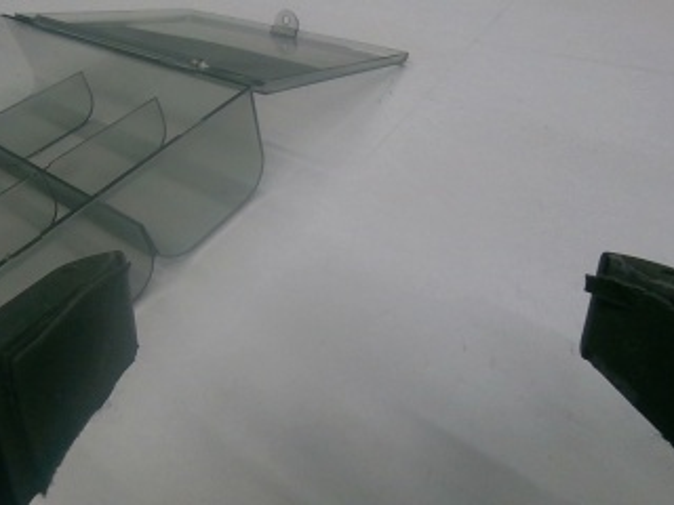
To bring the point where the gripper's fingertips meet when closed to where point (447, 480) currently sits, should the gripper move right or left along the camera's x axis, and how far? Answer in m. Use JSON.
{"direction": "right", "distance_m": 0.023}

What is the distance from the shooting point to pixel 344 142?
0.697 ft

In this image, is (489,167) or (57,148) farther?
(57,148)

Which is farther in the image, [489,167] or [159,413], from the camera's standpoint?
[489,167]

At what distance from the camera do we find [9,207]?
18.6cm

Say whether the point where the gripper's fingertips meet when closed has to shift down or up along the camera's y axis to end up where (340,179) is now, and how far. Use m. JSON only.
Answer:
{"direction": "up", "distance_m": 0.037}

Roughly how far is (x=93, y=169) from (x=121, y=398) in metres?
0.123

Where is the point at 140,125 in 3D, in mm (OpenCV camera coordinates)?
(-90, -58, 204)

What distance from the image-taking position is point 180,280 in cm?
16.1

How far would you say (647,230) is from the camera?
0.552ft

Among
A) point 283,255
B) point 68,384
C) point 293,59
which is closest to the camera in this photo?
point 68,384

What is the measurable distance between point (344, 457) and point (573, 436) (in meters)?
0.060

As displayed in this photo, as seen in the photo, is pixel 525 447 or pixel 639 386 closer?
pixel 639 386

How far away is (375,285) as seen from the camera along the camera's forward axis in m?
0.156

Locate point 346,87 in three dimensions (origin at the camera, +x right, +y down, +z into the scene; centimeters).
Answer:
(0.5, -8.9, 24.7)

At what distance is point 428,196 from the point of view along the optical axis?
0.606ft

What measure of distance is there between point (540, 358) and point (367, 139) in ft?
0.402

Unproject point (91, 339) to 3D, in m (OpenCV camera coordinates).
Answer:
(-0.039, 0.014, 0.071)

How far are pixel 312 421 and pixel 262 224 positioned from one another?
0.268 feet

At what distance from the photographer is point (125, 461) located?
0.393ft

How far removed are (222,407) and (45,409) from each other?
72 mm

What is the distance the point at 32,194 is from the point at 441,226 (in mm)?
169

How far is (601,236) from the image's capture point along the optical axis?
16.7 cm

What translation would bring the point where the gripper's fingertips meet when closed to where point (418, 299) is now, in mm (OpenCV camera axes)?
(22, 9, 39)

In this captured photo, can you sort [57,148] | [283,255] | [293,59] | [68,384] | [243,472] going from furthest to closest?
[293,59]
[57,148]
[283,255]
[243,472]
[68,384]

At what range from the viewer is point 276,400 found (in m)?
0.130

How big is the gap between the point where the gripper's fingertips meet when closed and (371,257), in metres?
0.053
